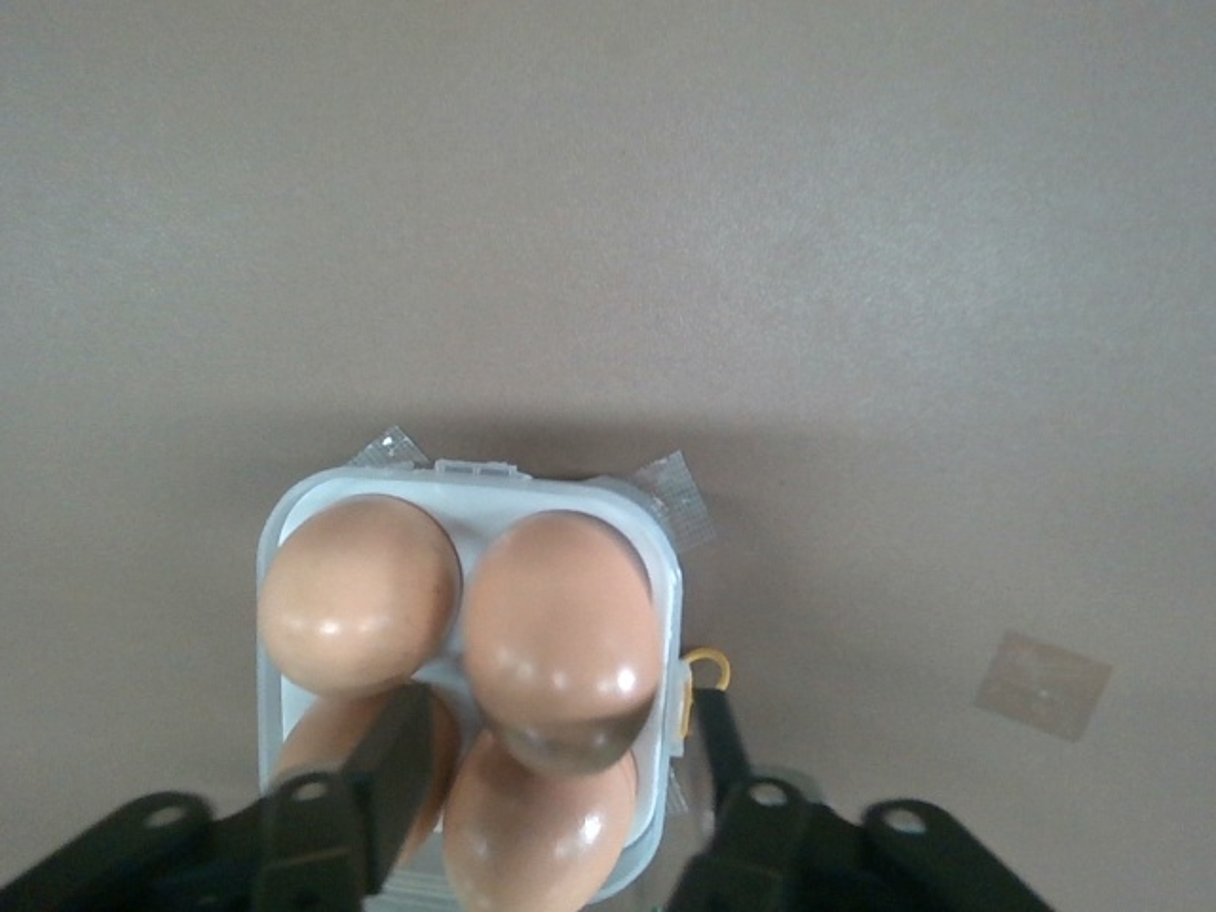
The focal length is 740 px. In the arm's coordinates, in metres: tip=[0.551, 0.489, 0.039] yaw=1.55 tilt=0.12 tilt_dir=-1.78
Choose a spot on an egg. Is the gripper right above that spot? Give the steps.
Egg: at (540, 819)
Where the gripper would land: (564, 726)
Error right in the image ≈ -0.001 m
Error up in the image ≈ -0.010 m
Image right, in the arm's axes = (cos(yaw), sin(yaw)) = (cos(1.55), sin(1.55)) = (0.021, 1.000)
Image up, in the arm's axes = (-sin(yaw), cos(yaw)) = (-1.000, 0.021)
Move = error right × image right + error up × image up = -0.001 × (0.021, 1.000) + (-0.010) × (-1.000, 0.021) = (0.010, -0.001) m
New position = tip + move = (0.551, 0.489) + (0.010, -0.001) = (0.561, 0.488) m
Distance to move = √(0.010² + (-0.001)²) = 0.010 m
Lined up (within 0.02 m)? 0.010 < 0.02, so yes
